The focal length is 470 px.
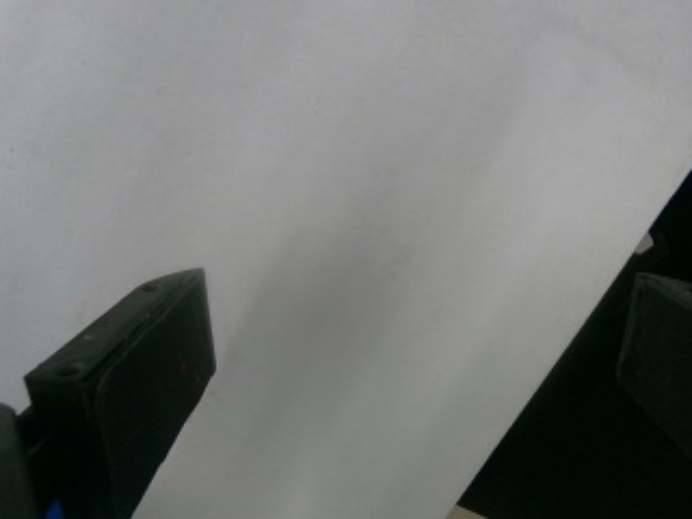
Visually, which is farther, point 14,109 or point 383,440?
point 383,440

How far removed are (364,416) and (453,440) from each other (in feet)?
0.15

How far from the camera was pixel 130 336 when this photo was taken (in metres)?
0.07

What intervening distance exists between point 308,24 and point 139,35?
5.7cm

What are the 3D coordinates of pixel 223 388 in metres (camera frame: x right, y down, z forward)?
(-0.051, 0.054, 0.198)

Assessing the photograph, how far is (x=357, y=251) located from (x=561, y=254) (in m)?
0.09

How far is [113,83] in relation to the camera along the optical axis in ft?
0.53

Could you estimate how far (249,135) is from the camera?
0.569 ft

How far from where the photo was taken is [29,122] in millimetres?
162

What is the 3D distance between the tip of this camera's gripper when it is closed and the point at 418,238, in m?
0.08

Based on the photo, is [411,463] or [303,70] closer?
[303,70]

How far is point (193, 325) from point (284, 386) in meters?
0.12

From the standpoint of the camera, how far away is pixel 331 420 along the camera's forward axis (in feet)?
0.69

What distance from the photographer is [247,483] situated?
0.21 metres

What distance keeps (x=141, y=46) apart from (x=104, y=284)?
0.282ft

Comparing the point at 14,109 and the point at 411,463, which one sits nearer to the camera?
the point at 14,109

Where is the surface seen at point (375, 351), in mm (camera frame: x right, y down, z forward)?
(13, 40, 205)

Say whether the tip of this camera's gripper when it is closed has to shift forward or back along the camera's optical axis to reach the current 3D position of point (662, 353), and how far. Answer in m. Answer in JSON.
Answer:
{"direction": "back", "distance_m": 0.032}

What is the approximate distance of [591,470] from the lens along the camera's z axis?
0.36m

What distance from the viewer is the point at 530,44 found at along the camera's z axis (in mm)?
180

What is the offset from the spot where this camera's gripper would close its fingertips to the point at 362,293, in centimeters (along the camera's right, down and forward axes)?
(-0.8, 0.6, 8.4)

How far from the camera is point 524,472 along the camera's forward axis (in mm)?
359

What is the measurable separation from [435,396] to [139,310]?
16.8 centimetres

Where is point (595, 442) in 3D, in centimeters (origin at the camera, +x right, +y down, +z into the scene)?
(19.4, 14.2, 35.4)

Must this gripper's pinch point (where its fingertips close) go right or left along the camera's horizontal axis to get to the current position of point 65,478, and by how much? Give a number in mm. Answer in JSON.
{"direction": "left", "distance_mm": 50}
